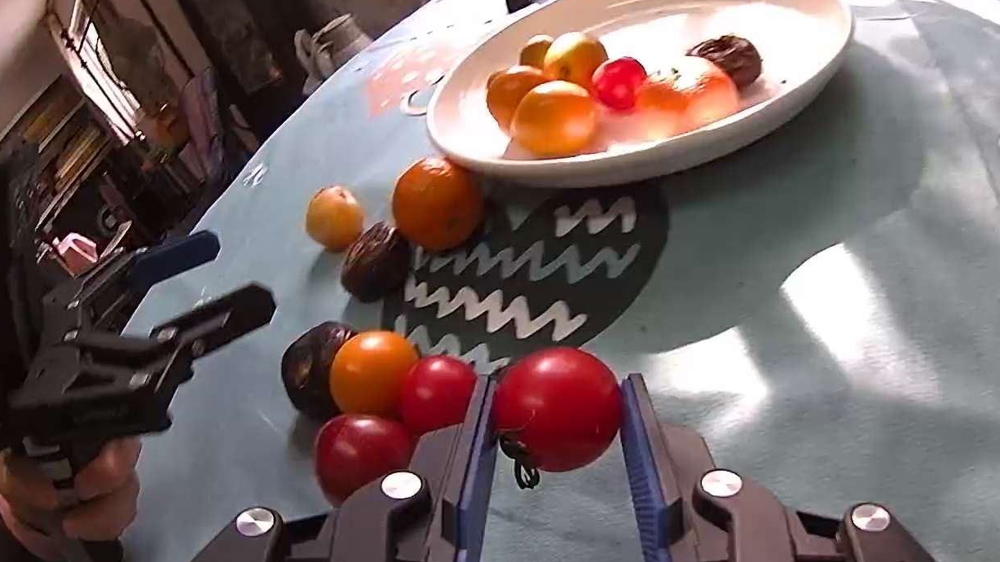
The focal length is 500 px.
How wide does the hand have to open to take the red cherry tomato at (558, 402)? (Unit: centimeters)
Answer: around 3.0 centimeters
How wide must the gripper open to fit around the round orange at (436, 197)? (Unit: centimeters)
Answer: around 4.5 centimeters
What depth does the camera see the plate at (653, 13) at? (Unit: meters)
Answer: around 0.341 meters
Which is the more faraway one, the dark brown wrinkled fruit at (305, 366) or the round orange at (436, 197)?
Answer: the round orange
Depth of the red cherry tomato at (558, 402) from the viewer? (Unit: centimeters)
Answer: around 10.9 centimeters
